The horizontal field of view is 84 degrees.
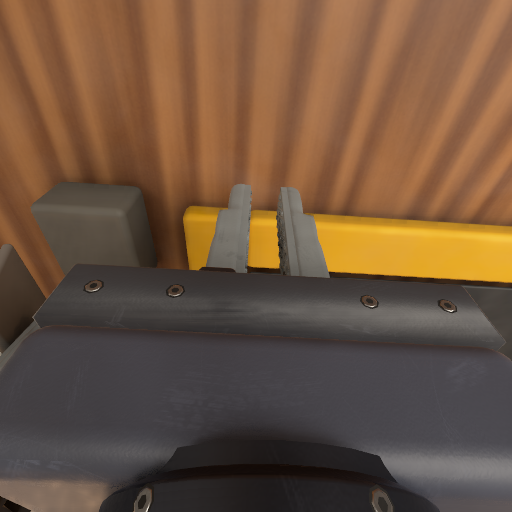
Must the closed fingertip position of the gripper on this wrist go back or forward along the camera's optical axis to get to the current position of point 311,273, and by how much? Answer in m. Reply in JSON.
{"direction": "back", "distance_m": 0.062}

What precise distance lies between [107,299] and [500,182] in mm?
292

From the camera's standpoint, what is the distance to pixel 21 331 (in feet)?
0.559

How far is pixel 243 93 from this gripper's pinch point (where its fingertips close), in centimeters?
8.6

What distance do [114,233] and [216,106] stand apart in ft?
0.394

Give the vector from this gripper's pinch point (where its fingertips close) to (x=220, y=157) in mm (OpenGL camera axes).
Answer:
(-33, 46, -59)

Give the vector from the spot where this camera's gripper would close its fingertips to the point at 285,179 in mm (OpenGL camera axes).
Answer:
(19, 32, -70)

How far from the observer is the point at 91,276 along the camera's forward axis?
0.244 feet

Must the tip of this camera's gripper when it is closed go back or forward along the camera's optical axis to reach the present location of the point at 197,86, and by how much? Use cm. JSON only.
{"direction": "forward", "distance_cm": 2.9}

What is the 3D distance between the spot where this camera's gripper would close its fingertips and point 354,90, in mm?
105

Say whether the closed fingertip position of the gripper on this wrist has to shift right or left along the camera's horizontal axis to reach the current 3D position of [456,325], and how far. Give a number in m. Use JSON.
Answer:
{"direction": "right", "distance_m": 0.044}

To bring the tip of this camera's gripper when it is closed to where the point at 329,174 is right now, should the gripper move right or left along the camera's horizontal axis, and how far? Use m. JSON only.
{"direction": "right", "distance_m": 0.055}

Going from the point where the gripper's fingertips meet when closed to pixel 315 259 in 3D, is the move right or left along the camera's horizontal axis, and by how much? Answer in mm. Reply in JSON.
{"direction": "right", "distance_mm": 18}

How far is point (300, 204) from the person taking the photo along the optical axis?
14.0cm

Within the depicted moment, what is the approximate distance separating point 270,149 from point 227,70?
0.193 ft

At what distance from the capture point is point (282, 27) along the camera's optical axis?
0.169 metres

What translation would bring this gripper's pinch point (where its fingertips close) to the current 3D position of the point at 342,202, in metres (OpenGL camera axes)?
(0.070, 0.015, -0.082)

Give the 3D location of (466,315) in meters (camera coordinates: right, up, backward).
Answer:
(0.054, -0.015, -0.072)

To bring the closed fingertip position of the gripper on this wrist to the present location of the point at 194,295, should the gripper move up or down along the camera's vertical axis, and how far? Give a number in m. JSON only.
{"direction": "down", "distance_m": 0.041}

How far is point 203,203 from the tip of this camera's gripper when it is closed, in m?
0.101
